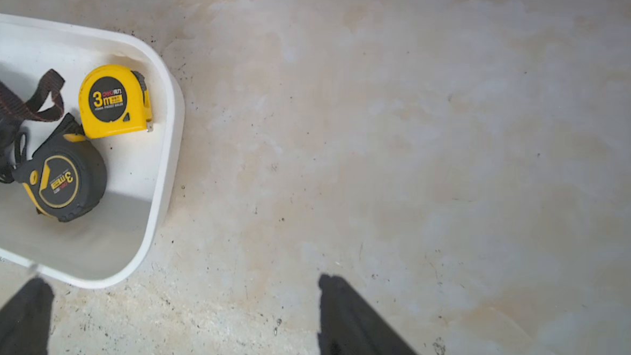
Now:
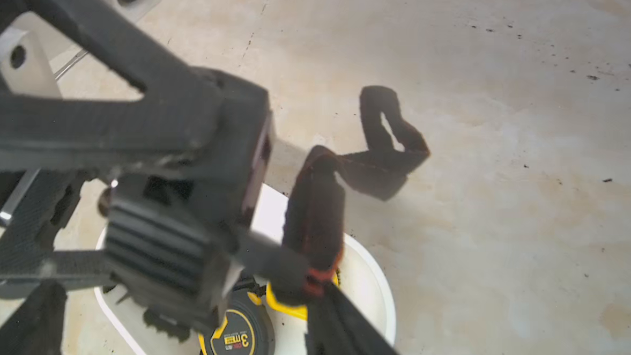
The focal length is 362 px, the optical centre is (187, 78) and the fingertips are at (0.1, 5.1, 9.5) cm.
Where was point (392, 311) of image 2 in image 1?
[170, 90]
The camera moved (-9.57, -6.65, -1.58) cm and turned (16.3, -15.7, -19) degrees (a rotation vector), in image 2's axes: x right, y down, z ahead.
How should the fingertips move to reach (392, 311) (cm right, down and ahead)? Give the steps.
In image 1: (170, 90)
Lens distortion: small
With the camera's turn undone = (170, 90) rotated by (-16.3, 15.7, 19) degrees = (250, 208)
Parallax in x = 250 - 392 = -142 px
Pixels from centre = 250 - 187 = 63 px
Depth = (focal length * move right - pixels from centre * move ahead) / parallax = (362 * (-9.57) - 63 * (-1.58)) / (-142) = (-3464.34 - (-99.54)) / (-142) = -3364.8 / (-142) = 23.7 cm
Right of the camera: about 13.4 cm
Down from the camera: about 14.2 cm
From the fingertips = (right, down, depth) - fingertips = (13.4, 14.2, 23.7) - (0.1, 5.1, 9.5) = (13.3, 9.1, 14.2) cm
Would closing now pinch that exact spot? no
